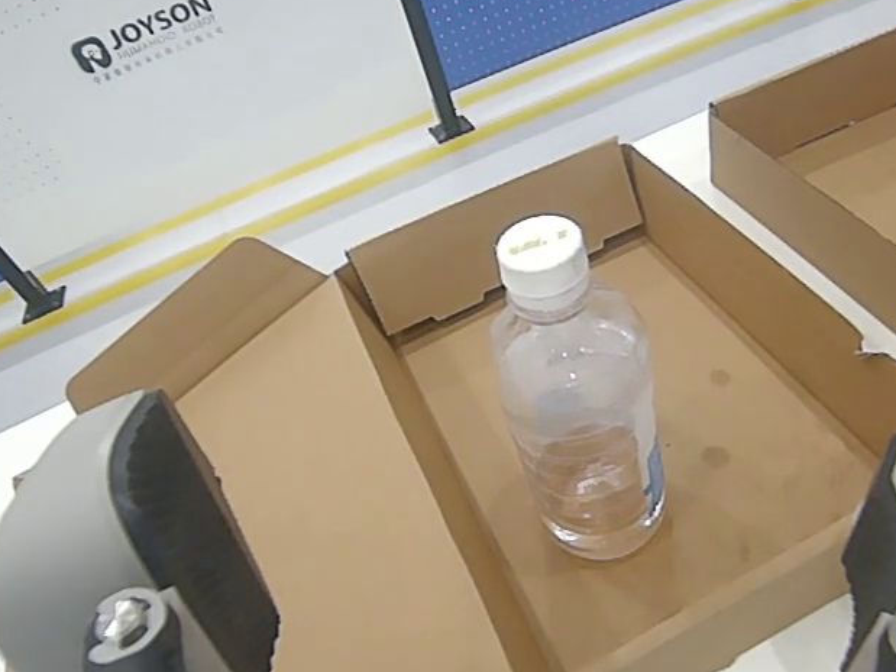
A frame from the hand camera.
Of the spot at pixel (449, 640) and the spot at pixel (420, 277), the spot at pixel (449, 640) is higher.
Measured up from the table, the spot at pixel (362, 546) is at 6.0 centimeters.
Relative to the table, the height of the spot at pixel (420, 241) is 6.0 centimeters.
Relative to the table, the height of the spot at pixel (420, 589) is 6.3 centimeters.
